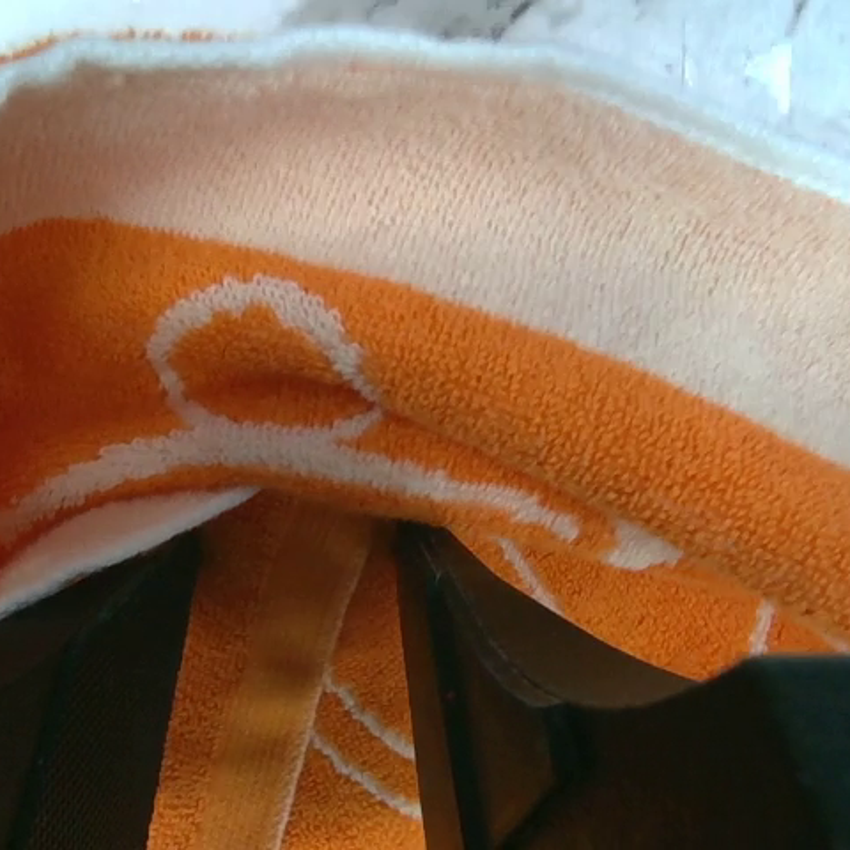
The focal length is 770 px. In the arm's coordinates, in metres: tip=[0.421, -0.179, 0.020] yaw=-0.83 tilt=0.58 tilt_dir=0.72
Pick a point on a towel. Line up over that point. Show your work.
Towel: at (278, 291)
Where the gripper would land: (293, 530)
Error right in the picture: about -0.001 m
Error up in the picture: about 0.049 m
Picture right, in the arm's axes = (cos(yaw), sin(yaw)) = (cos(-0.83), sin(-0.83)) = (0.675, -0.738)
Picture up, in the arm's axes = (-sin(yaw), cos(yaw)) = (0.738, 0.675)
Move = error right * picture right + error up * picture up = -0.001 * (0.675, -0.738) + 0.049 * (0.738, 0.675) = (0.035, 0.034) m
Target = tip + move = (0.421, -0.179) + (0.035, 0.034) = (0.456, -0.145) m
Length of the move = sqrt(0.035^2 + 0.034^2) = 0.049 m
Lined up already (within 0.02 m)? 0.049 >= 0.02, so no
